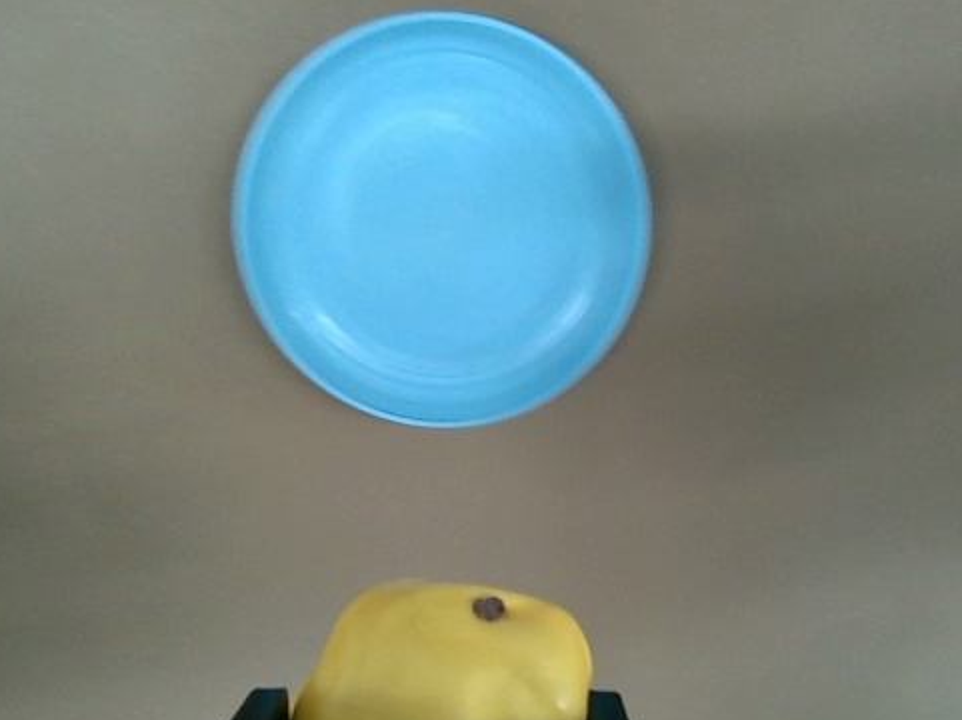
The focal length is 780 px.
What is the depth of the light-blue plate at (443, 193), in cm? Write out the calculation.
Actual span ~ 20.0 cm
Edges: (235, 220), (649, 220)
Apparent span = 649 - 235 = 414 px
Depth = focal length * actual span / apparent span = 780 * 20.0 / 414 = 37.7 cm
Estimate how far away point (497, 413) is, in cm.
42.0
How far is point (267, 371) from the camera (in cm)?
42.0
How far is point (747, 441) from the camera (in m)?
0.458
